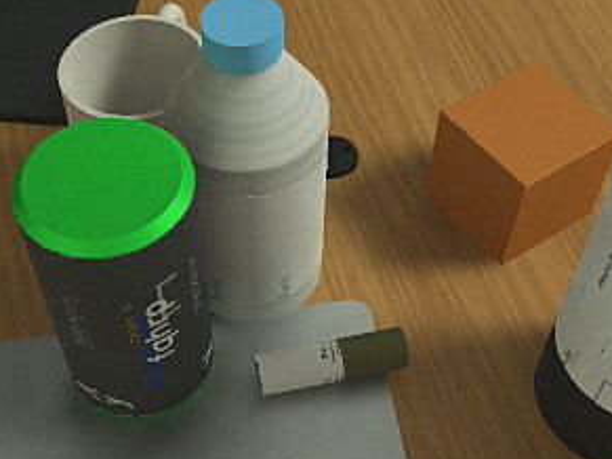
Prompt: Please tell me the depth of the can located at x=118, y=262 as seen from the camera.
Response: 330 mm

Prompt: how far between the surface at x=41, y=123 and the can located at x=118, y=262
Response: 224 mm

Prompt: If I drew a straight line from the surface at x=141, y=95 to the battery located at x=331, y=361, how long would it be?
Response: 175 mm

Prompt: I'm wondering how far the surface at x=531, y=310 is from the surface at x=85, y=125.
Response: 222 mm

